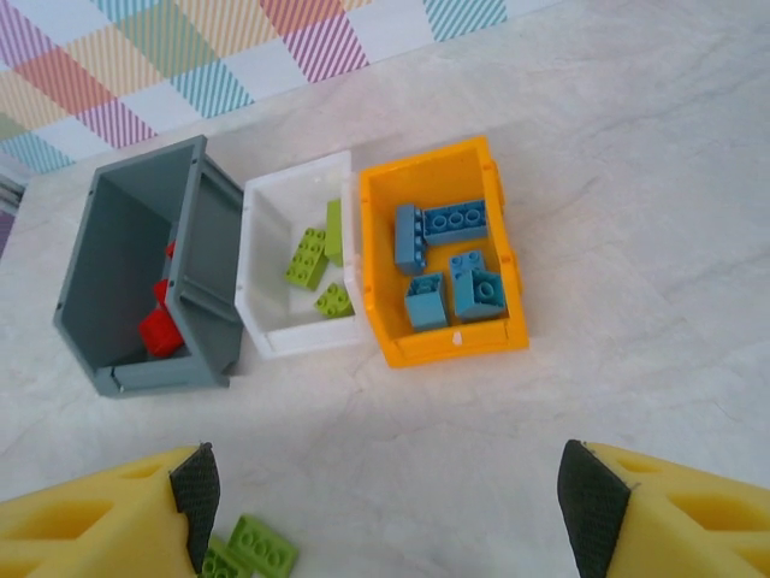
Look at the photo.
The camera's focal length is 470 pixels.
**To reach the small blue brick at (x=426, y=304), which way would the lime green brick at (x=308, y=261) need to slide across the image, right or left?**
Right.

**Would a 910mm advance of the gripper push its fingertips past the spot where they're even with the lime green brick at (x=308, y=261)? Reply YES or NO.**
YES.

